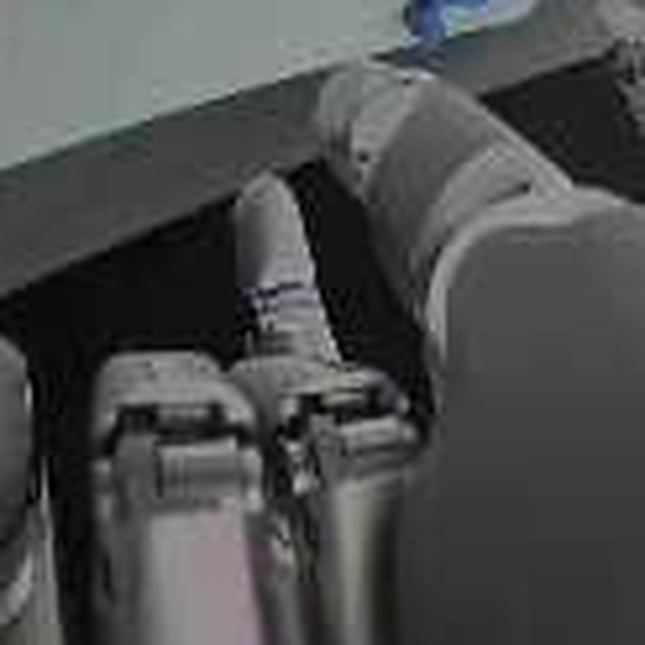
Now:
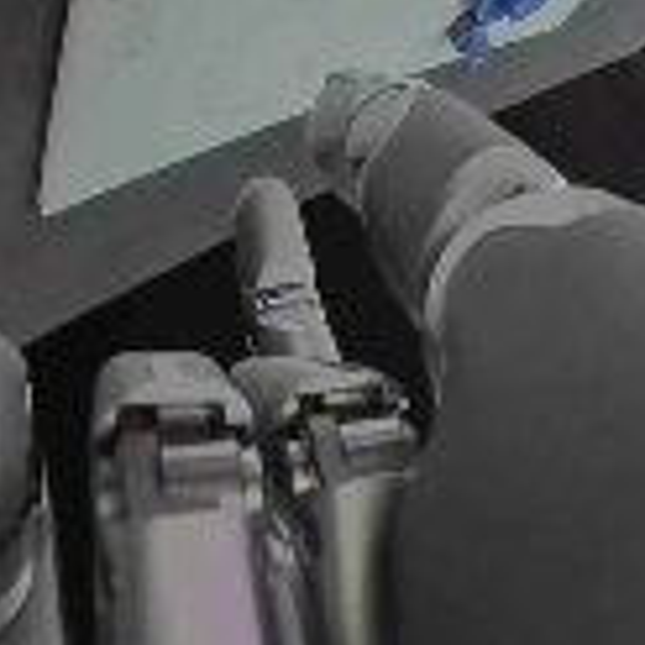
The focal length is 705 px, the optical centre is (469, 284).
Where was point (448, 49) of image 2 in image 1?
[401, 32]
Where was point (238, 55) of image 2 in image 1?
[174, 20]
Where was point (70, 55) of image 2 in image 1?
out of view
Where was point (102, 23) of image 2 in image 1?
out of view
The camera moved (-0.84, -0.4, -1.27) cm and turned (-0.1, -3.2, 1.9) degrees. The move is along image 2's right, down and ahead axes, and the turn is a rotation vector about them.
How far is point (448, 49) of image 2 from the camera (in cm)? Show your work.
In image 1: (401, 32)
Lens distortion: too large to triangulate
Depth ≈ 40.2 cm
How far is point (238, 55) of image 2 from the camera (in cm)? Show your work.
In image 1: (174, 20)
Lens distortion: too large to triangulate
Depth ≈ 25.3 cm
